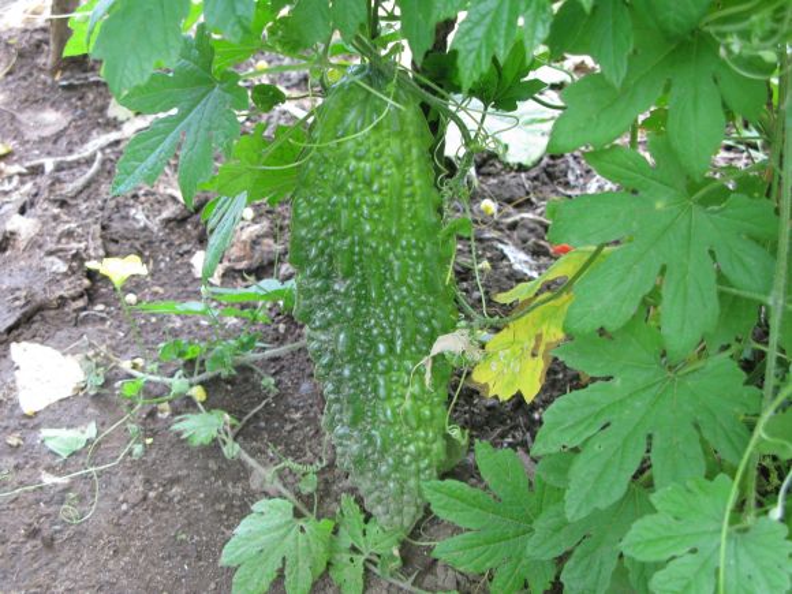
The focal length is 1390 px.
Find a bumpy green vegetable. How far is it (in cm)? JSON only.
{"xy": [373, 290], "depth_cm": 75.5}
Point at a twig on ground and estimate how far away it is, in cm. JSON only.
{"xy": [209, 373], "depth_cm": 91.5}
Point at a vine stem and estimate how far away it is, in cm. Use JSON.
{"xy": [783, 232], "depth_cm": 63.4}
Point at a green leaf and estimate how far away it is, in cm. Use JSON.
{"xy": [641, 417], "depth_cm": 65.8}
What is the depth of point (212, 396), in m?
0.924
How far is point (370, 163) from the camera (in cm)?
73.3
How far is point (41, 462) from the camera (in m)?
0.879
